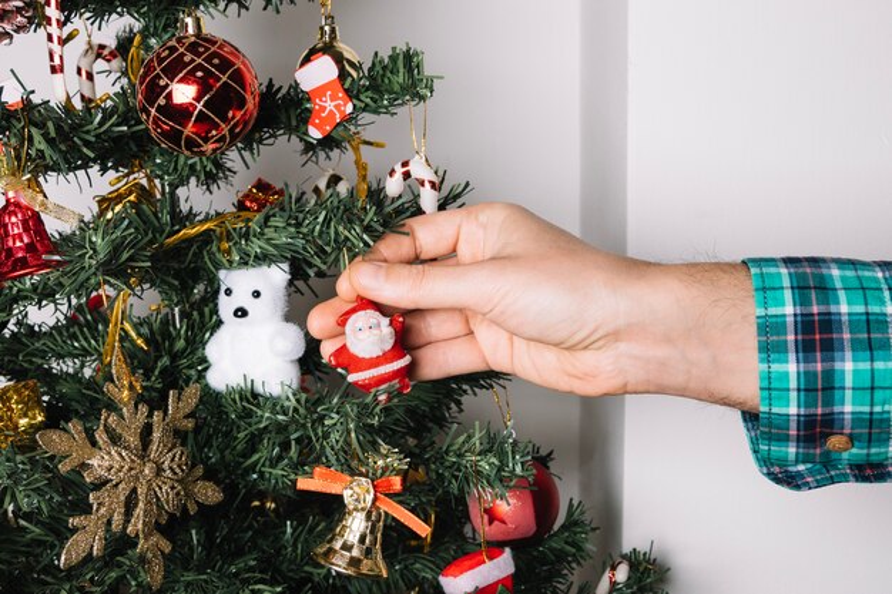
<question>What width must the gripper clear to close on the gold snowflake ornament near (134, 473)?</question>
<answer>8.3cm.</answer>
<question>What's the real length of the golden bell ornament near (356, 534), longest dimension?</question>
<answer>4.5cm.</answer>
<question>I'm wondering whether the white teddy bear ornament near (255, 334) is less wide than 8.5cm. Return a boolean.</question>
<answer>True</answer>
